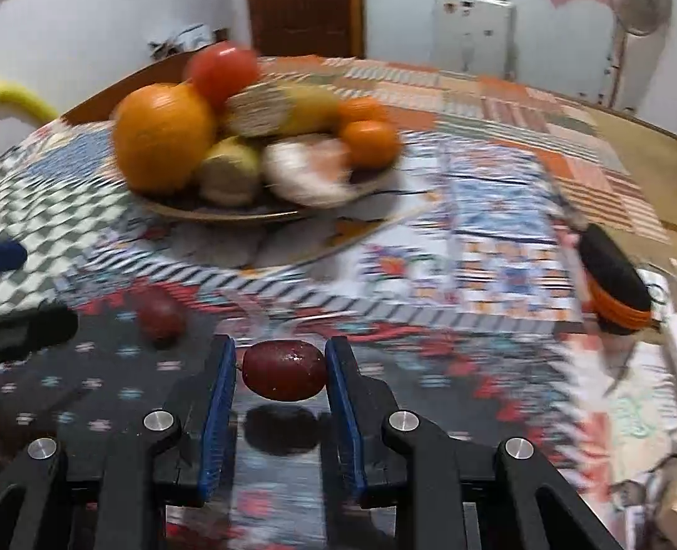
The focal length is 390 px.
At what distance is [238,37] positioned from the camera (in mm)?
2456

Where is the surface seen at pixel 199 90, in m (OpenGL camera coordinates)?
(-0.078, 0.108, -0.197)

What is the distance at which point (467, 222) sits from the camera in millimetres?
225

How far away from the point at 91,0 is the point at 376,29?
1.442 metres

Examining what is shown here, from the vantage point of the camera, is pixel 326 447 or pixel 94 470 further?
pixel 326 447

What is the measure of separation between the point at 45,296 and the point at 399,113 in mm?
817

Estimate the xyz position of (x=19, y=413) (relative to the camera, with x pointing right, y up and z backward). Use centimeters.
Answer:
(-13.2, -6.3, -11.5)

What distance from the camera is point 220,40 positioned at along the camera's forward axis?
1.192 meters

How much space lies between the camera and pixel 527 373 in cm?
14.9

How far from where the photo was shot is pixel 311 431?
13.1cm

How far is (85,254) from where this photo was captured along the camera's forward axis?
0.196 metres

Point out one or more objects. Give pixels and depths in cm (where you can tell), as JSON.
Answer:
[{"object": "brown plate", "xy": [225, 211]}, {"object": "red tomato", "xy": [223, 71], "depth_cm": 19.5}, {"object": "yellow chair", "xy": [4, 93], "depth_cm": 83.7}, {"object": "dark red date-like fruit", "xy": [283, 370], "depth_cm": 11.0}]

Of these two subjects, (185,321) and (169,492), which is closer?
(169,492)

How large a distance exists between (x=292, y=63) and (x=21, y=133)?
3.397ft

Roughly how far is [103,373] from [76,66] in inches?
65.60

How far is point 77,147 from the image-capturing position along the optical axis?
323 millimetres

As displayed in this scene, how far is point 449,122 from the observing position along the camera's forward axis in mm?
799

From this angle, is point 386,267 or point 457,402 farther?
point 386,267
